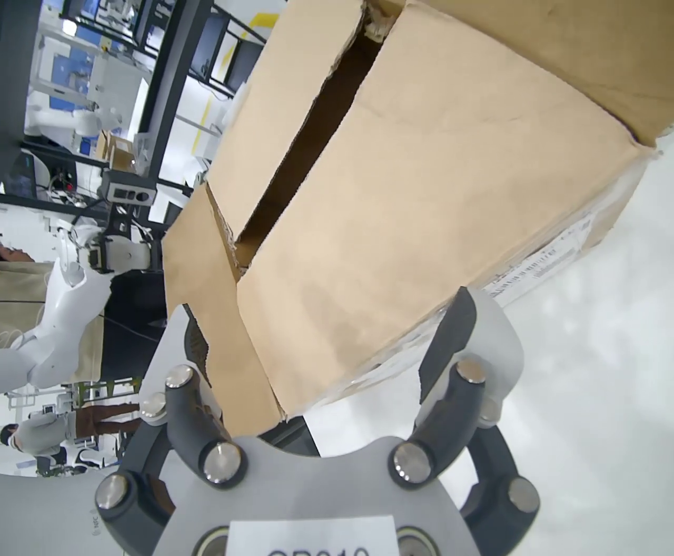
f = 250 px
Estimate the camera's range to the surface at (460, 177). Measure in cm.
about 12.0 cm
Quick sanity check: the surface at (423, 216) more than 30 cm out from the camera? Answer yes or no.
no
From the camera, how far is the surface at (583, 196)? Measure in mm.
about 90 mm
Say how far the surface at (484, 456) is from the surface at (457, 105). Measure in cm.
about 14.6 cm
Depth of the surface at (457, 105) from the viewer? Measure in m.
about 0.122 m
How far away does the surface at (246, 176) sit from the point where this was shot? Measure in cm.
about 25.0 cm
